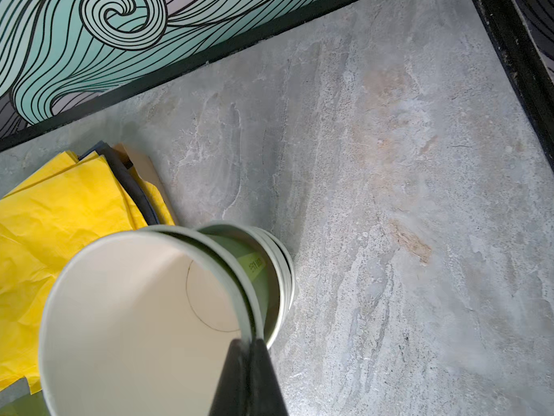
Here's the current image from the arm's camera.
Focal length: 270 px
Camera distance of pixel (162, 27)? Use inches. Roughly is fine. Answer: 14 in
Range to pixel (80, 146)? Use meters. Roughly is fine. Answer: 0.41 m
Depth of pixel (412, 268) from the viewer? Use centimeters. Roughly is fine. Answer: 33 cm
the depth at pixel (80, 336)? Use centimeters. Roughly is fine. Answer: 11 cm
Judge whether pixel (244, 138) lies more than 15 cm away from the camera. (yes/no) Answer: yes
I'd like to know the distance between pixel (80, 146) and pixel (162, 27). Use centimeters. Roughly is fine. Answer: 22 cm
